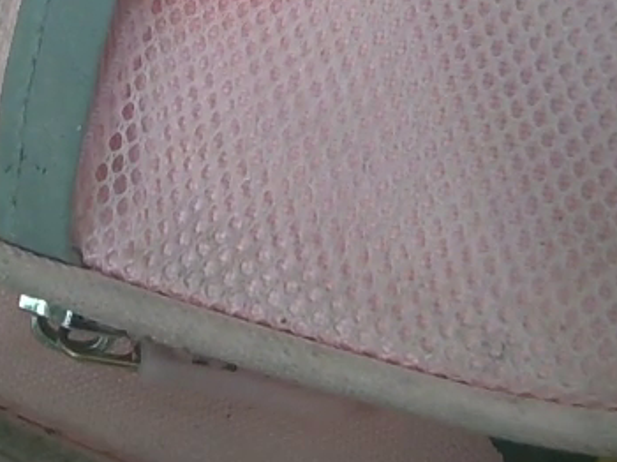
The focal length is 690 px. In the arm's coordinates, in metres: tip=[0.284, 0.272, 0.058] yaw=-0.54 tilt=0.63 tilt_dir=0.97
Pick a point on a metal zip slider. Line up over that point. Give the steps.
Metal zip slider: pixel (55, 334)
Spot straight below the gripper: (215, 423)
Gap right in the picture: about -0.022 m
Gap up in the picture: about 0.013 m
Picture right, in the arm's axes = (cos(yaw), sin(yaw)) = (cos(-0.54), sin(-0.54)) = (0.858, -0.514)
Picture up, in the arm's axes = (-sin(yaw), cos(yaw)) = (0.514, 0.858)
Move = gap right * picture right + gap up * picture up = -0.022 * (0.858, -0.514) + 0.013 * (0.514, 0.858) = (-0.012, 0.022) m
Goal = tip + move = (0.284, 0.272) + (-0.012, 0.022) = (0.272, 0.294) m
Distance to move = sqrt((-0.012)^2 + 0.022^2) = 0.025 m
Already lined up (within 0.02 m)? 0.025 >= 0.02, so no
